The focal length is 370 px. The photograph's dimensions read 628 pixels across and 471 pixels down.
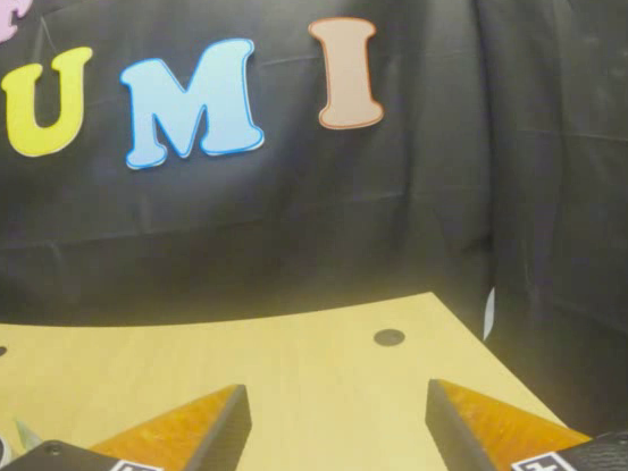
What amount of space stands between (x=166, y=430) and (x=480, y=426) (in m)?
0.11

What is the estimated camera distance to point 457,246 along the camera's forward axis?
2.934 ft

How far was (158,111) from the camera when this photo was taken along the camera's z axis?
793 mm

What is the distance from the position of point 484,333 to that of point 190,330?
788mm

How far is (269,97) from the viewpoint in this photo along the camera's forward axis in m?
0.82

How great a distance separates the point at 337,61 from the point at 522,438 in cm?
93.7

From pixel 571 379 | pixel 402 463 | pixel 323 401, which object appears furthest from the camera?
pixel 571 379

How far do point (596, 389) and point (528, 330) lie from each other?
10.28 inches

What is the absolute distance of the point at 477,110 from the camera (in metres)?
0.82

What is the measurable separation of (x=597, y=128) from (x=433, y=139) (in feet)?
1.35

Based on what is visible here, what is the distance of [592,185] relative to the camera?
58.3cm

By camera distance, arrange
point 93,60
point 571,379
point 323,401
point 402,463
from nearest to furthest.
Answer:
point 402,463, point 323,401, point 571,379, point 93,60

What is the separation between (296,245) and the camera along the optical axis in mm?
861

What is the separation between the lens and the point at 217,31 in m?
0.80

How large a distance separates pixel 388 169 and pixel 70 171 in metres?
0.82

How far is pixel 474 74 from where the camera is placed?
0.81 metres

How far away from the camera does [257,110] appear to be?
818mm

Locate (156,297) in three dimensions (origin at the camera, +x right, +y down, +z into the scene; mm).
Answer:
(-389, 176, 828)

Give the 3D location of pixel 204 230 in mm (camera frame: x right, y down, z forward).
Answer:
(-255, -11, 827)

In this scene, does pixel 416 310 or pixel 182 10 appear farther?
pixel 182 10

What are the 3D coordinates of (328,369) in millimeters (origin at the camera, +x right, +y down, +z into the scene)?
(20, 230, 519)

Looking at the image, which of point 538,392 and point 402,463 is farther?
point 538,392
